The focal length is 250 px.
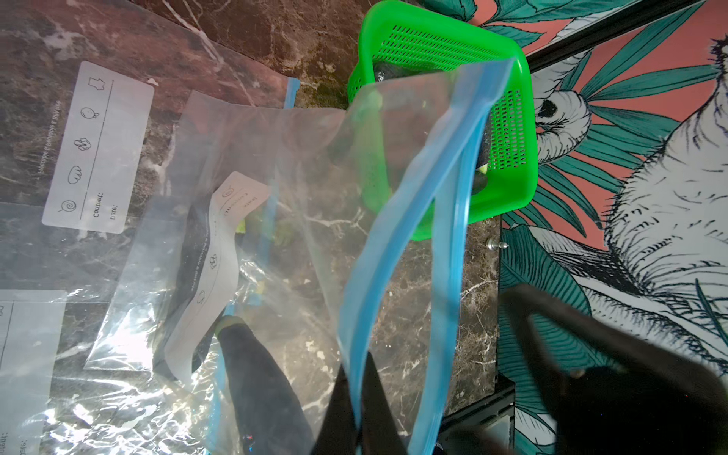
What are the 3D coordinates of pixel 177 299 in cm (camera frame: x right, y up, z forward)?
(-18.5, -7.6, 26.2)

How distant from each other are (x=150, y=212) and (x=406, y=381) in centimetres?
42.9

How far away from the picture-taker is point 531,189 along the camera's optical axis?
0.475 metres

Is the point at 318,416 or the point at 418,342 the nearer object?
the point at 318,416

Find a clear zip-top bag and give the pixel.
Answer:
[315,177]

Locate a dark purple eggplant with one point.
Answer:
(260, 378)

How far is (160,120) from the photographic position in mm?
256

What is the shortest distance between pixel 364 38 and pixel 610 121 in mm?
558

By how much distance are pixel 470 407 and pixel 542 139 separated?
59.0 cm

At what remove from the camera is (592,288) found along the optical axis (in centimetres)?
50.9

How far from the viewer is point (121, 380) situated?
0.240 metres

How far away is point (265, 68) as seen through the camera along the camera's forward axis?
31.0 cm

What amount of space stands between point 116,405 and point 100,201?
179 millimetres

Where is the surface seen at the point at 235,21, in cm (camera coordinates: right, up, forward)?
(-14.0, 21.4, 29.2)

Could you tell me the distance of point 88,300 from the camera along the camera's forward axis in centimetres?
22.8

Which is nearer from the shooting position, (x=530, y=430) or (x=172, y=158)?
(x=172, y=158)

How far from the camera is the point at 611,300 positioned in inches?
19.09

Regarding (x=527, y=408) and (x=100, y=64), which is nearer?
(x=100, y=64)

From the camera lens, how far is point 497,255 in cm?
58.4
